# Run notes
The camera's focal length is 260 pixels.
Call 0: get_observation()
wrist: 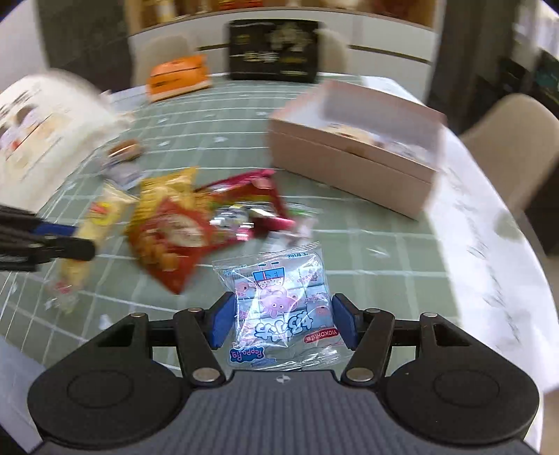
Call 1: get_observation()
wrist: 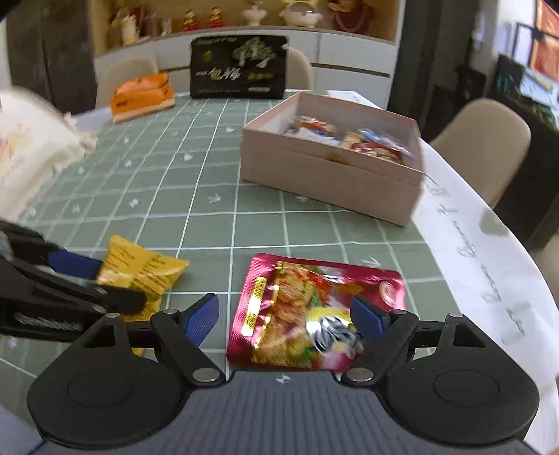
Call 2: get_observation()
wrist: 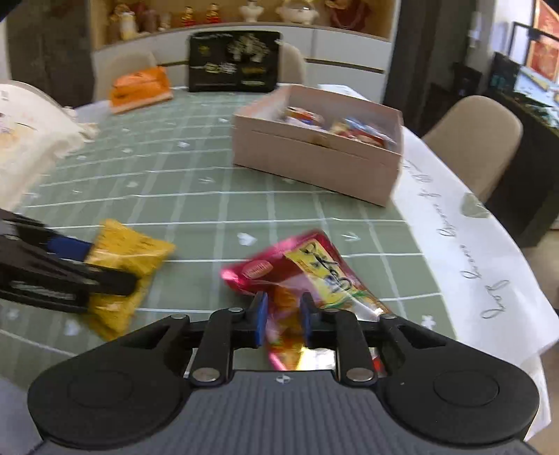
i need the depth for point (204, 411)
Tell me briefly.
Estimated at 43 mm.
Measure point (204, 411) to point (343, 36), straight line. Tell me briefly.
Just about 1495 mm.
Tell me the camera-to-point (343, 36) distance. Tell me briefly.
1032 mm, roughly.
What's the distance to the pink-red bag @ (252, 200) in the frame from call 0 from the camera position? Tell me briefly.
It's about 265 mm away.
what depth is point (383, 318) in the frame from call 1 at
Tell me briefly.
It's about 93 mm away.
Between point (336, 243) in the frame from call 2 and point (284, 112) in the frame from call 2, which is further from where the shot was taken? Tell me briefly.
Point (284, 112) in the frame from call 2.
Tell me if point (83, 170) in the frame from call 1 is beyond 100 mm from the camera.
Yes.
